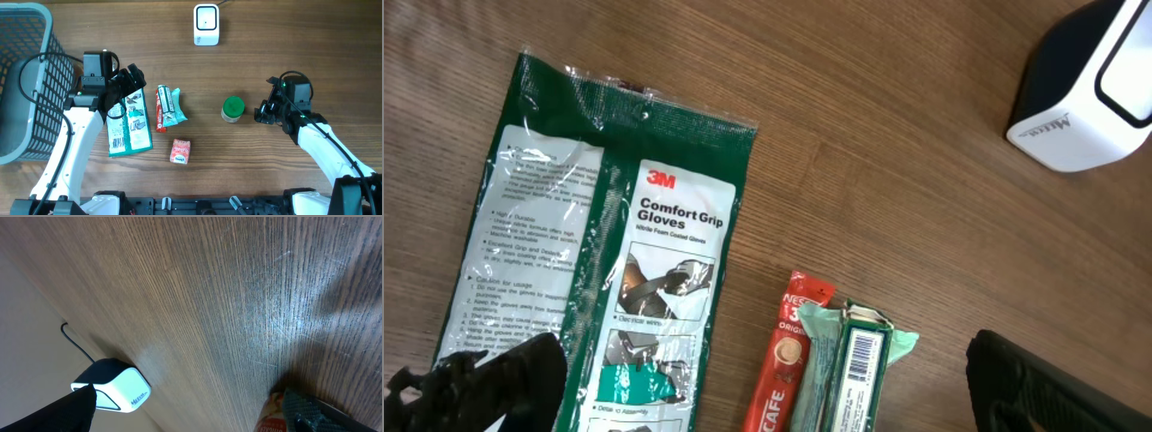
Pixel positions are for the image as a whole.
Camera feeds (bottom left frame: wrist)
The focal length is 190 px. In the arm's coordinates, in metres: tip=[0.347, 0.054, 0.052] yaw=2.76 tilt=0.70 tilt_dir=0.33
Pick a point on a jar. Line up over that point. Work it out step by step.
Jar: pixel (275, 414)
Spot straight below the gripper: (240, 316)
Error right in the image ≈ 0.050 m
Error up in the image ≈ -0.055 m
Image right, in the arm's axes = (cos(yaw), sin(yaw)) = (cos(2.76), sin(2.76)) = (-0.928, 0.372)
Image up, in the arm's axes = (-sin(yaw), cos(yaw)) = (-0.372, -0.928)
Move = error right · image right + error up · image up = 0.050 · (-0.928, 0.372) + (-0.055) · (-0.372, -0.928) = (-0.026, 0.070) m
Goal = tip + move = (0.347, 0.054) + (-0.026, 0.070) = (0.321, 0.124) m
Distance to move = √((-0.026)² + 0.070²) = 0.075 m
Lined up to begin with (within 0.02 m)? 0.075 ≥ 0.02, so no
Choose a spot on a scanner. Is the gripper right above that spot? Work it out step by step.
Scanner: pixel (113, 387)
Spot straight below the gripper: (240, 316)
Error right in the image ≈ -0.156 m
Error up in the image ≈ -0.219 m
Image right, in the arm's axes = (cos(yaw), sin(yaw)) = (cos(2.76), sin(2.76)) = (-0.928, 0.372)
Image up, in the arm's axes = (-sin(yaw), cos(yaw)) = (-0.372, -0.928)
Move = error right · image right + error up · image up = -0.156 · (-0.928, 0.372) + (-0.219) · (-0.372, -0.928) = (0.226, 0.145) m
Goal = tip + move = (0.347, 0.054) + (0.226, 0.145) = (0.573, 0.199) m
Distance to move = √(0.226² + 0.145²) = 0.269 m
Lined up (within 0.02 m)? 0.269 ≥ 0.02, so no
